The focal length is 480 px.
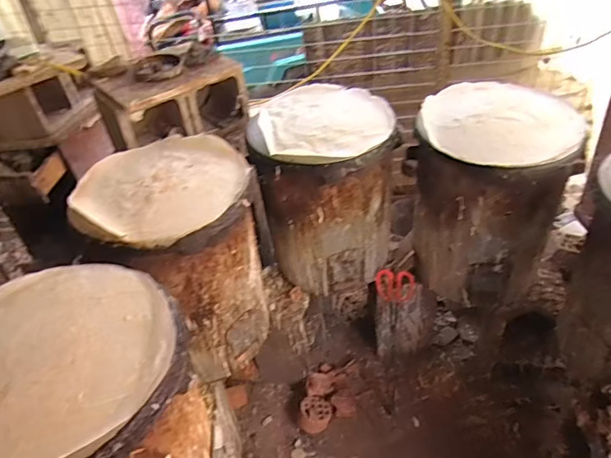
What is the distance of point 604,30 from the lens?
5.139 feet

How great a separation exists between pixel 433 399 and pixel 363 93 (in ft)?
3.161

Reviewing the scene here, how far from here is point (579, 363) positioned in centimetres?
110.7

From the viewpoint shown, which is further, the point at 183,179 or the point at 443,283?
the point at 443,283

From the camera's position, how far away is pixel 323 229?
1.227 metres

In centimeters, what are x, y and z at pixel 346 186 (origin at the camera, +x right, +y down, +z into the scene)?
(9.9, -10.2, 114.0)

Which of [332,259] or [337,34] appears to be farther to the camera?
[337,34]

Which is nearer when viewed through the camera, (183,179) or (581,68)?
(183,179)

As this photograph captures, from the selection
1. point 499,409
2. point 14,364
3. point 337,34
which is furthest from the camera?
point 337,34

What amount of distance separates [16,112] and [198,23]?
1.480 metres

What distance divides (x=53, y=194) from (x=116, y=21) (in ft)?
2.576

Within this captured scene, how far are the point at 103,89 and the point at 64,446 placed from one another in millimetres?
943

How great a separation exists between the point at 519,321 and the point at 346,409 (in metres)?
0.593

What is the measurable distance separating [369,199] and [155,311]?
2.084 feet

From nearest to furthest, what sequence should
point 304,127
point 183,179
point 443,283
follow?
point 183,179
point 304,127
point 443,283

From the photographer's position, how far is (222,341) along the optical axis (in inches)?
44.55

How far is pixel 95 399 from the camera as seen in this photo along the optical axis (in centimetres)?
64.3

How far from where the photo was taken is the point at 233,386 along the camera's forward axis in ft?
5.201

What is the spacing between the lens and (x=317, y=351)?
5.387ft

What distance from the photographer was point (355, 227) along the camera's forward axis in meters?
1.243

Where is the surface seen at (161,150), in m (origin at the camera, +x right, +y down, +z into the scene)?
(-0.338, -0.185, 1.131)

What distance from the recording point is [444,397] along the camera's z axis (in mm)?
1502

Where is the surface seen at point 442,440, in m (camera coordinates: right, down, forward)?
(0.416, 0.641, 1.431)
